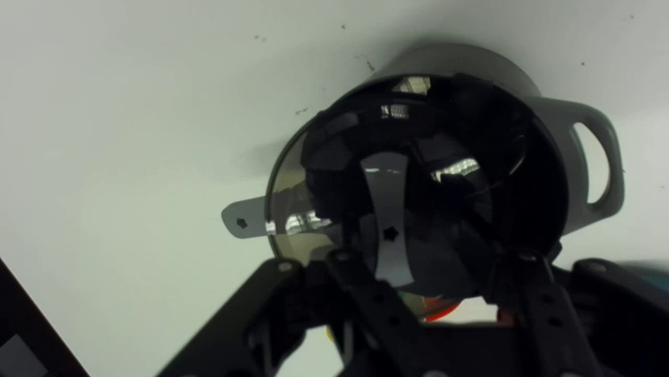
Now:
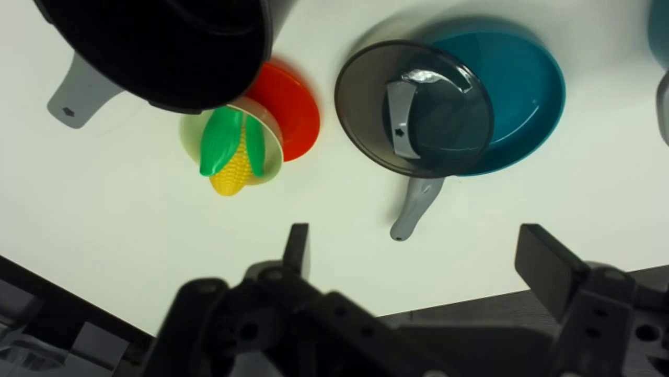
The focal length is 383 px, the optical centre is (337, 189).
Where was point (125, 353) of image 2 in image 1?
out of view
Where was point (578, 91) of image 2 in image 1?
out of view
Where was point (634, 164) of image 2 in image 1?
out of view
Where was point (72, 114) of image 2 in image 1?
[241, 229]
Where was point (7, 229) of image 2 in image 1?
[40, 258]
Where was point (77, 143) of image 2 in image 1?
[180, 219]
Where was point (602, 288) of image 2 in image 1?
on the gripper
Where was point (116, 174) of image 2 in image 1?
[198, 258]
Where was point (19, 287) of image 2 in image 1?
out of view
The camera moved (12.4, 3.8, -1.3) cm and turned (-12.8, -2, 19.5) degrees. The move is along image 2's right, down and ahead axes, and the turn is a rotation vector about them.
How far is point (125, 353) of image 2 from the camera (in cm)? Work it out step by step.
In image 1: out of view, so can't triangulate
Depth ≈ 237.6 cm
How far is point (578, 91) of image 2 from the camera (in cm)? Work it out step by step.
In image 1: out of view, so can't triangulate
Depth ≈ 26.4 cm
